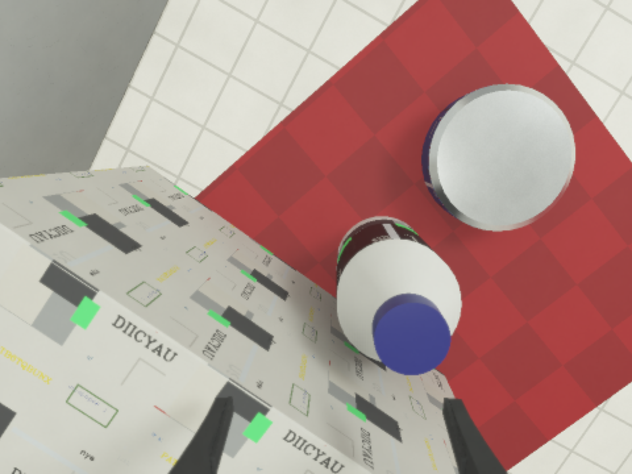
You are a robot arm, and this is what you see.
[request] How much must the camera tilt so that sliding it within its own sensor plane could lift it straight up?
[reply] About 80 deg
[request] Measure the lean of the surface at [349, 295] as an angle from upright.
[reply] About 30 deg
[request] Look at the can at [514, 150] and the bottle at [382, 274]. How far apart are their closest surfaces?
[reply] About 23 millimetres
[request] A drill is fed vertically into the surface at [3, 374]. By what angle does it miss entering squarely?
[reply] About 0 deg
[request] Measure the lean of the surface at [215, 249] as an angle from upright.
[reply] About 0 deg
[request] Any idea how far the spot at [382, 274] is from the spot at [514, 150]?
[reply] About 125 millimetres
